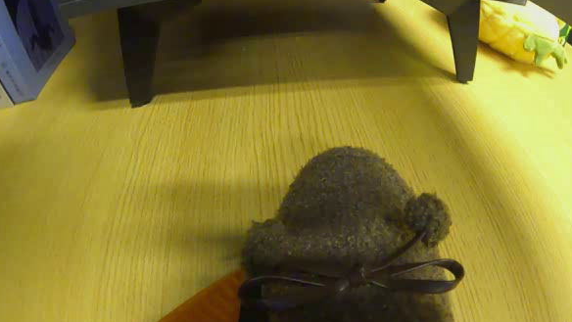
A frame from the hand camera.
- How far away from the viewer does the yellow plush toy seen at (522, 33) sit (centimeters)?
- 28.3 centimeters.
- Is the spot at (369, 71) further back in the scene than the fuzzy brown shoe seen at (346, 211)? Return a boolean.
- True
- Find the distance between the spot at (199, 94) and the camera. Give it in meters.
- 0.287 meters.
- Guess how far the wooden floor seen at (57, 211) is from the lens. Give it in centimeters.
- 18.5 centimeters.
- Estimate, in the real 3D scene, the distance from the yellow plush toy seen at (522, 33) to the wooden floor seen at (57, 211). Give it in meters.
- 0.513 meters.
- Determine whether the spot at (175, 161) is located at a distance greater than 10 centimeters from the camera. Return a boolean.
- True
